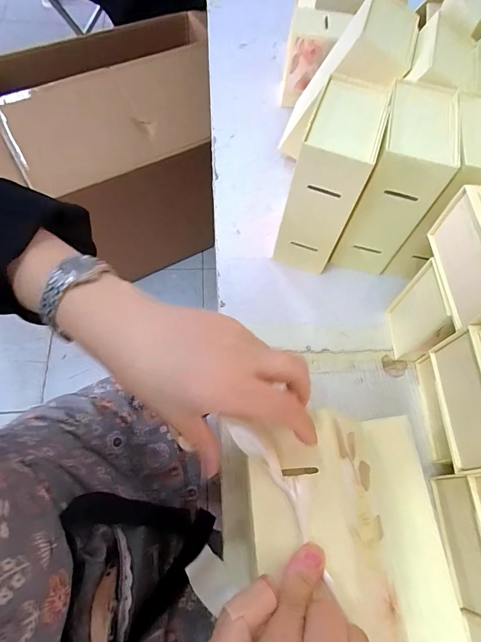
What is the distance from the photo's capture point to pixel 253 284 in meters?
0.429

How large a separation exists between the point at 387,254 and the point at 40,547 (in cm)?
40.4

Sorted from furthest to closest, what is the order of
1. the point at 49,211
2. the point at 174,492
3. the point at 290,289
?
the point at 174,492 > the point at 290,289 > the point at 49,211

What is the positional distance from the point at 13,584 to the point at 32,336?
1.064 meters

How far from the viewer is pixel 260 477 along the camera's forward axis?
0.244 m

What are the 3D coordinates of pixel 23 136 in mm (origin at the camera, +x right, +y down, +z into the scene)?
(-528, -448, 925)

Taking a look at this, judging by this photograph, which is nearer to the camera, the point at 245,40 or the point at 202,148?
the point at 245,40

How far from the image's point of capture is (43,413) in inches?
21.23

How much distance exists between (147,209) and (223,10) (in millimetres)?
414

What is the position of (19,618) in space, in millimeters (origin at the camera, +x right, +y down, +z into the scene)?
(-129, 174, 224)

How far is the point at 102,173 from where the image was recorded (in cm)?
96.1

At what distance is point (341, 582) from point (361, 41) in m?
0.450

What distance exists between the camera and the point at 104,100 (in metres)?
0.909

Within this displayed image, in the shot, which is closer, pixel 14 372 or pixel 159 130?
pixel 159 130

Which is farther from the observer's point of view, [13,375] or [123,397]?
[13,375]

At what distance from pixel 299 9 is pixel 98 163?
603 millimetres

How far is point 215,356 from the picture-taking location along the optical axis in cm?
21.6

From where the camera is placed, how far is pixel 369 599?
0.234m

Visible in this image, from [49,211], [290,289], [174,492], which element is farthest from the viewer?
[174,492]

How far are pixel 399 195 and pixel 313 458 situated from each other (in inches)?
9.41

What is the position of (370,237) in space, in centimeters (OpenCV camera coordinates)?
(13.5, -8.6, 39.6)

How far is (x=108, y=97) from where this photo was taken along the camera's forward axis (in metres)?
0.915

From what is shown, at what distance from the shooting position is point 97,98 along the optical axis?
0.905 meters
